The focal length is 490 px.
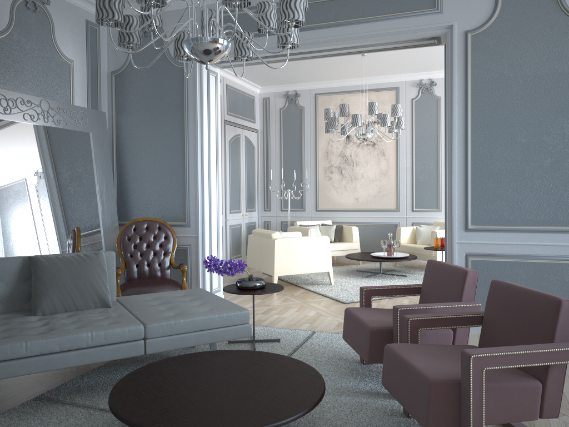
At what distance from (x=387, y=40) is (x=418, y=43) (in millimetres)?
261

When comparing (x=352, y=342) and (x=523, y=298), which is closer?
(x=523, y=298)

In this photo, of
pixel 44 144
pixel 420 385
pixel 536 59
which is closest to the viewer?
pixel 420 385

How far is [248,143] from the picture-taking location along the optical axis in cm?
765

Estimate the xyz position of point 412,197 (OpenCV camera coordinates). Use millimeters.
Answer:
(1881, -106, 7236)

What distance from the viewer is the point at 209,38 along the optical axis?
7.40 feet

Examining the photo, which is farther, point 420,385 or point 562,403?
point 562,403

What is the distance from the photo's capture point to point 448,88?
3.60 metres

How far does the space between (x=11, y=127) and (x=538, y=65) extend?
12.3ft

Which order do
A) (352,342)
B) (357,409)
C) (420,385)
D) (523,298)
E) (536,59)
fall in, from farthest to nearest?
(536,59) → (352,342) → (357,409) → (523,298) → (420,385)

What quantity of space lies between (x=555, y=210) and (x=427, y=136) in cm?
392

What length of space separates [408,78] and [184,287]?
4.90m

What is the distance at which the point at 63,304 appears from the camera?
108 inches

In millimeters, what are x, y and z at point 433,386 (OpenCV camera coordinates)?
(529, 645, 1748)

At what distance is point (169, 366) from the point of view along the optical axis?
2.26 meters

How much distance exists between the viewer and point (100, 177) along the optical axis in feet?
14.3

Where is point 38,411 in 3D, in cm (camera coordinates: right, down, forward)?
(-116, 97, 233)

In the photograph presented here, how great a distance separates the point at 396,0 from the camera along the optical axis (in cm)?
370

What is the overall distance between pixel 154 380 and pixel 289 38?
5.69 ft

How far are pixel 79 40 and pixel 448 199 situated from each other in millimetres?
3355

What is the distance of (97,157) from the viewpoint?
4.35 m

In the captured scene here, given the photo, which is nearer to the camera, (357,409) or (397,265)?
(357,409)

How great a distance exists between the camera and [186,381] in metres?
2.08
